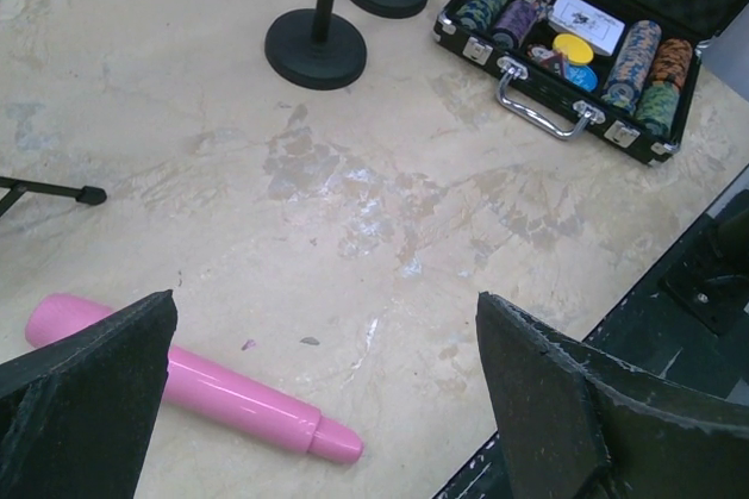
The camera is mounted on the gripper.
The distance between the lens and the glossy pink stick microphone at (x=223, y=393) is 336 millimetres.
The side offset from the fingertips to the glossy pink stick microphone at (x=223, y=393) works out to 77 millimetres to the left.
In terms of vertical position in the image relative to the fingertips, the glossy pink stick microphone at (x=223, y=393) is further down.
